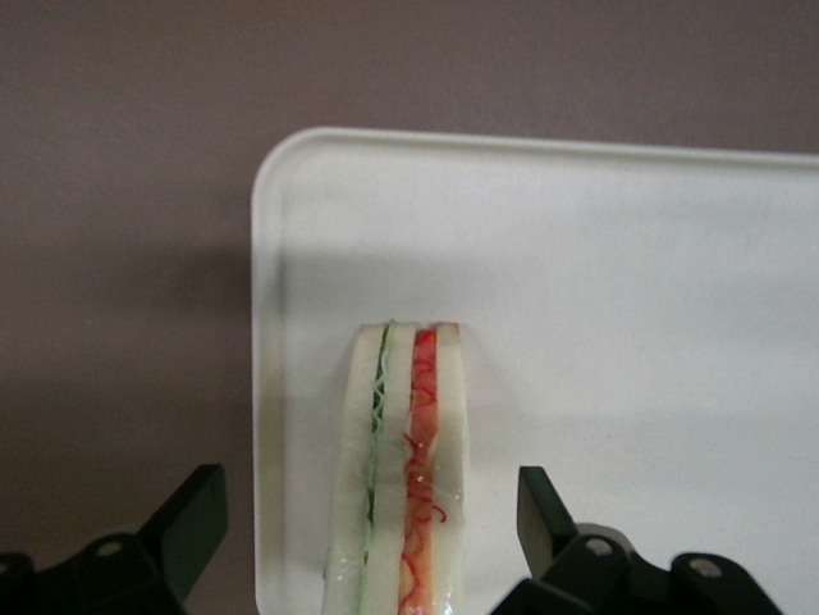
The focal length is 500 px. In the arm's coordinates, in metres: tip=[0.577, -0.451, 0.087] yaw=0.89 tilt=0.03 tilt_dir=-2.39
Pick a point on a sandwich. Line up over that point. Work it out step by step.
Sandwich: at (398, 475)
Spot straight below the gripper: (382, 441)
Error right in the image ~ 0.007 m
Error up in the image ~ -0.010 m
Image right, in the arm's axes = (cos(yaw), sin(yaw)) = (cos(0.89), sin(0.89)) = (0.629, 0.777)
Image up, in the arm's axes = (-sin(yaw), cos(yaw)) = (-0.777, 0.629)
Move = error right * image right + error up * image up = 0.007 * (0.629, 0.777) + (-0.010) * (-0.777, 0.629) = (0.012, -0.001) m
New position = tip + move = (0.577, -0.451) + (0.012, -0.001) = (0.589, -0.452) m
Length of the move = sqrt(0.012**2 + (-0.001)**2) = 0.012 m
Lined up to begin with (within 0.02 m)? 0.012 < 0.02, so yes
